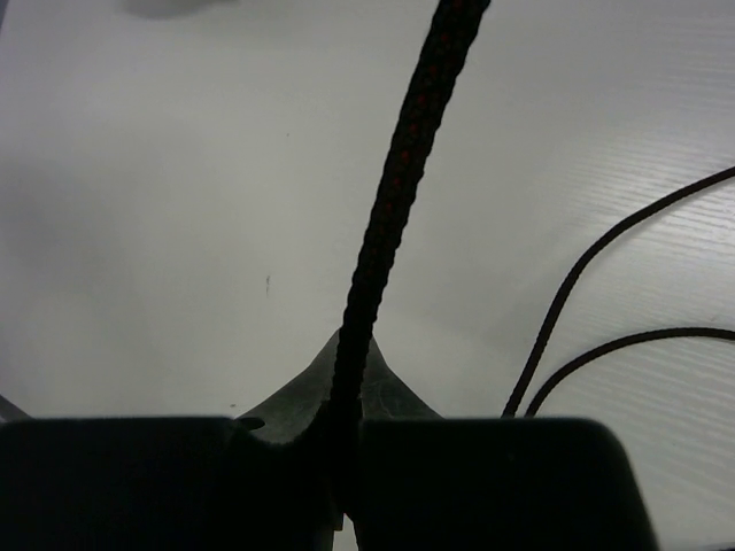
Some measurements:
Q1. Estimate how far from the lens pixel 262,281 is.
a: 136.2 cm
b: 31.3 cm
c: 284.2 cm
d: 65.3 cm
A1. b: 31.3 cm

Q2. Please identify which of pixel 1,126 and pixel 193,452 is nearest the camera.
a: pixel 193,452
b: pixel 1,126
A2. a: pixel 193,452

Q3. Depth of pixel 461,96 from the viewer?
a: 26.3 cm
b: 10.3 cm
c: 16.5 cm
d: 42.2 cm
A3. a: 26.3 cm

Q4. distance from camera to pixel 214,238?
a: 63.0 cm
b: 33.6 cm
A4. b: 33.6 cm

